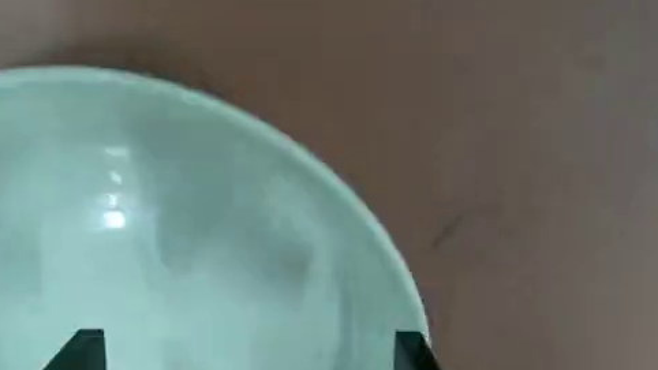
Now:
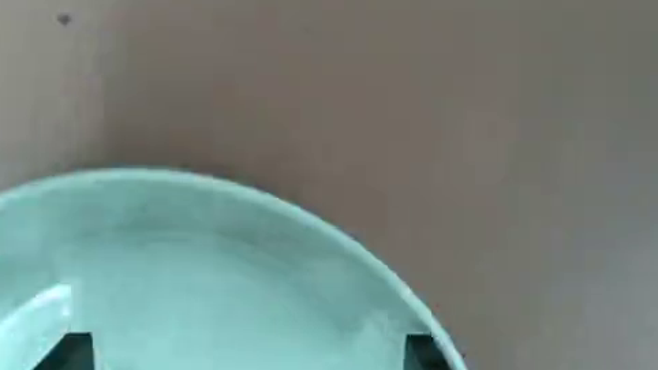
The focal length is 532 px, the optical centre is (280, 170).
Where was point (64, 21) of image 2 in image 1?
out of view
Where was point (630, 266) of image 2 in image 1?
out of view
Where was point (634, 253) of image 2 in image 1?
out of view
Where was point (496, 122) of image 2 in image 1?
out of view
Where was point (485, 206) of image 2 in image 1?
out of view
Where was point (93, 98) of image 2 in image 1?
out of view
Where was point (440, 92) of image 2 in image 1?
out of view
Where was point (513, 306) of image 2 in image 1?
out of view
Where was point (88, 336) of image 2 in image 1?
on the gripper
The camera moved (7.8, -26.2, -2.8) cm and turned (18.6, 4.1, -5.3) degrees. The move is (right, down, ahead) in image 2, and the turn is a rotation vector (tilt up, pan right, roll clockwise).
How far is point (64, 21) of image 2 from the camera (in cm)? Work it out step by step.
In image 1: out of view, so can't triangulate
Estimated depth: about 16.2 cm
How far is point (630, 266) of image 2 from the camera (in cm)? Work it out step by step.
In image 1: out of view, so can't triangulate
Estimated depth: about 16.6 cm
